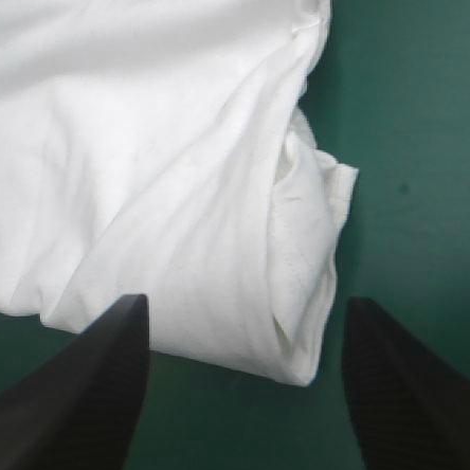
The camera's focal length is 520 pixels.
Would the gripper still be short of the cloth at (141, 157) after advancing 20 centimetres in the direction it points?
Answer: Nope.
Tell me the sideways offset of the cloth relative to the end effector.
Answer: 5.3 centimetres to the left.
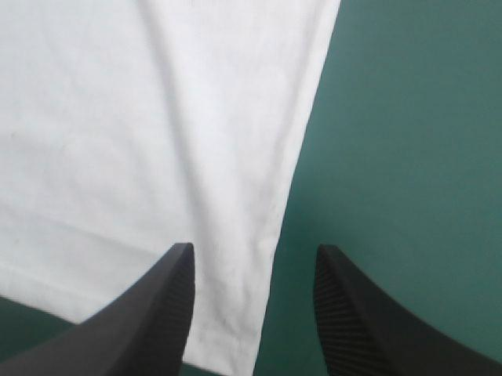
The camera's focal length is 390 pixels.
Would the gripper still be short of the cloth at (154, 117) after advancing 20 centimetres in the direction it points?
Answer: Nope.
Tell me the sideways offset of the cloth relative to the end effector.
Answer: 6.1 centimetres to the left.
